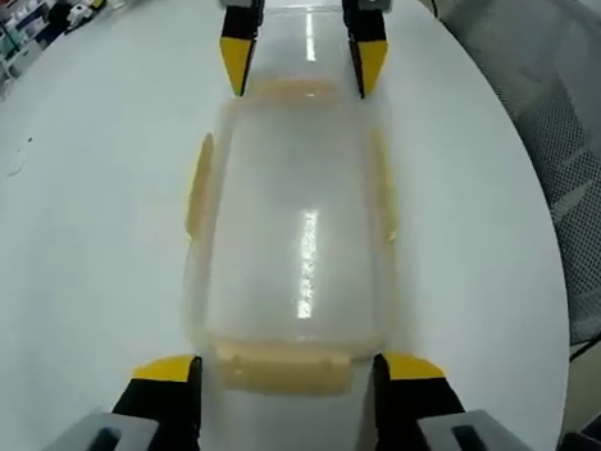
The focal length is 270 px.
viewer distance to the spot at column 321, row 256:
14 cm
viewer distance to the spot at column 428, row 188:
15 cm
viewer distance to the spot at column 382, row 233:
14 cm
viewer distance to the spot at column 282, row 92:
20 cm
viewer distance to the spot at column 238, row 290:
14 cm
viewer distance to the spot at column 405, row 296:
13 cm
